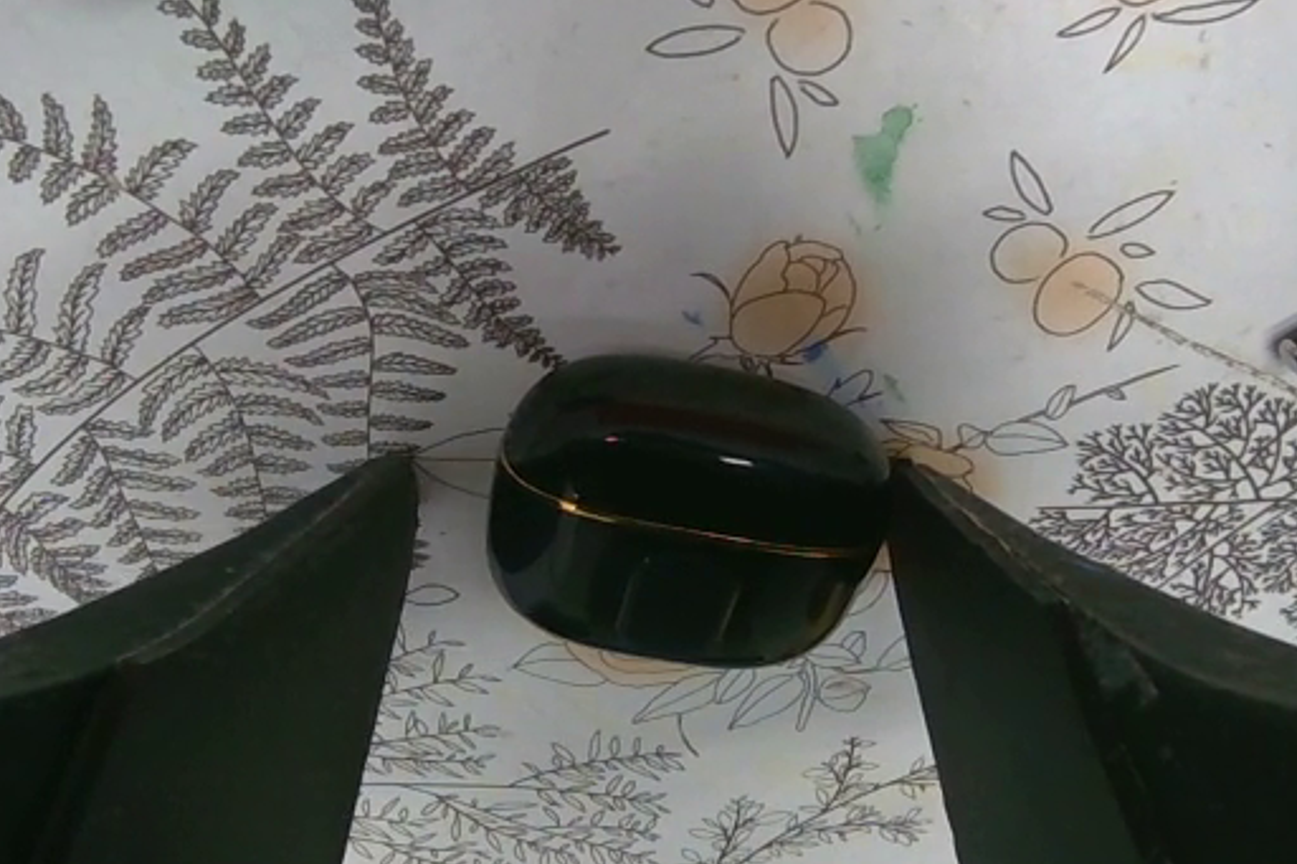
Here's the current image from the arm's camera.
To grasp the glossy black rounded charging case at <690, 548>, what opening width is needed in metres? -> 0.052
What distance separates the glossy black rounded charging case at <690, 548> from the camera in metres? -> 0.127
